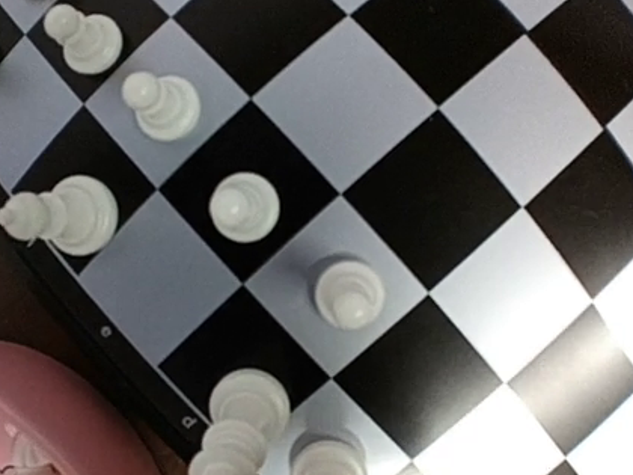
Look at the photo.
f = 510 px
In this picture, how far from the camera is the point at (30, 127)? 12.1 cm from the camera.
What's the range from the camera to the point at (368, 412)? Maybe 12.1 cm.
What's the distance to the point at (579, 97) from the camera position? The point at (579, 97) sits about 11.5 cm away.
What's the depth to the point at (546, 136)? Its depth is about 11.6 cm.
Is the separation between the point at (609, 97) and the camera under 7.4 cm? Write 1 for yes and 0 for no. 0
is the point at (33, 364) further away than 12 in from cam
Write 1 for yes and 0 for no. 0
